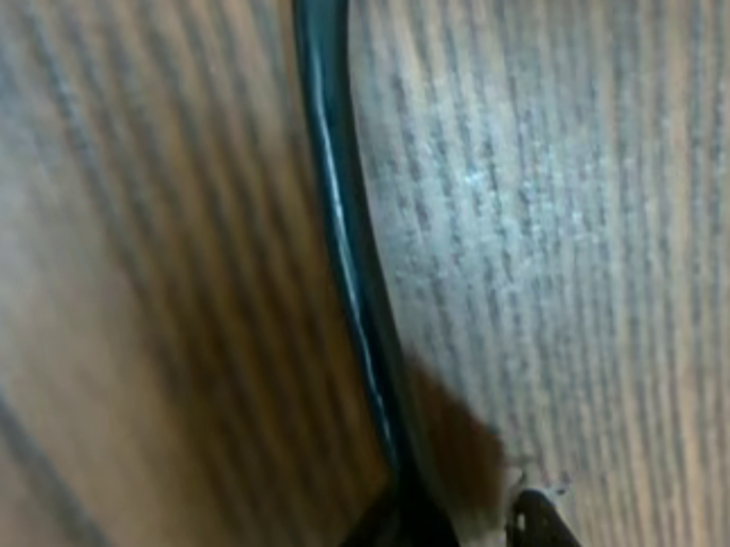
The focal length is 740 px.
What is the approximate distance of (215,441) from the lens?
8.7cm

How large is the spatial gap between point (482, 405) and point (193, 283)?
0.127 feet

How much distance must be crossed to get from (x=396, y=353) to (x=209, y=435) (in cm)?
2.3

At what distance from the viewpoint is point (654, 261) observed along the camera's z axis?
0.091m

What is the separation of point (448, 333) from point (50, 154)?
0.150 ft

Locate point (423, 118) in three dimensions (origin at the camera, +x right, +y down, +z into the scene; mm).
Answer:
(6, -16, 78)

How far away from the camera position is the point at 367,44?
0.074 meters

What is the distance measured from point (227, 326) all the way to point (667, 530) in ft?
0.247

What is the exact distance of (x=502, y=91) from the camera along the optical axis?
7.9 cm

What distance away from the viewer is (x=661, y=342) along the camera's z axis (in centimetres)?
9.5

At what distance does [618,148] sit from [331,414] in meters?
0.047

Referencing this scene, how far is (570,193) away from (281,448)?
0.046 metres

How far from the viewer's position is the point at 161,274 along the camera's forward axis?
0.258 ft

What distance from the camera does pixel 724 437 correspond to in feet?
0.344

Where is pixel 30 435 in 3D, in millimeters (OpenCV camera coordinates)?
(-34, 17, 82)

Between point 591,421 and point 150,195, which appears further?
point 591,421

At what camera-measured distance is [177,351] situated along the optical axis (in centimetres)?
8.2

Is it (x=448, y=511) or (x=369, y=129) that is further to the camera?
(x=448, y=511)

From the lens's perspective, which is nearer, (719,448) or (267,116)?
(267,116)

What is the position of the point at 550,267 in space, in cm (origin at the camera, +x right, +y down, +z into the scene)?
(2.3, -0.1, 8.8)

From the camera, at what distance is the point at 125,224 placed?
7.6cm
